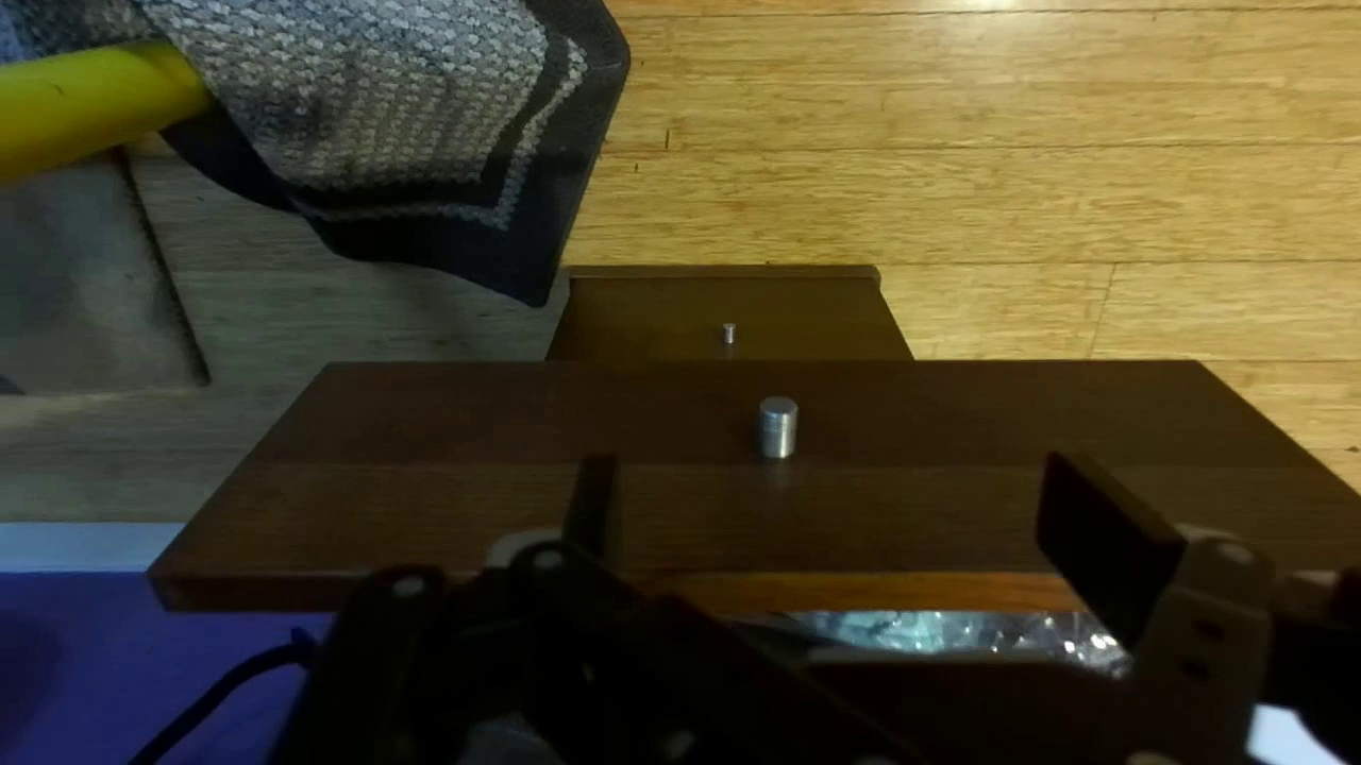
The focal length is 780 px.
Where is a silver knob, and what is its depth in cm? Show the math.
Location: (778, 427)
Edge pixels: (775, 460), (779, 397)
Apparent size = √((779 - 775)² + (460 - 397)²) = 63 px
Actual size ≈ 2.1 cm
Depth = focal length × actual size / apparent size = 780 × 2.1 / 63 = 26.0 cm
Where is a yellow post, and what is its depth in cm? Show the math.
Location: (90, 101)
Edge pixels: (81, 51), (108, 149)
Apparent size = √((108 - 81)² + (149 - 51)²) = 102 px
Actual size ≈ 7.2 cm
Depth = focal length × actual size / apparent size = 780 × 7.2 / 102 = 55.1 cm
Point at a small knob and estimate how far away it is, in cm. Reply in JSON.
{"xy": [728, 333], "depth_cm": 74.0}
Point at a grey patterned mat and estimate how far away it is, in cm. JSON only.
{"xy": [393, 117], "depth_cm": 74.8}
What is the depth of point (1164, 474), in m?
0.240
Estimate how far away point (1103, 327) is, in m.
0.902
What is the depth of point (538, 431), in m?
0.264
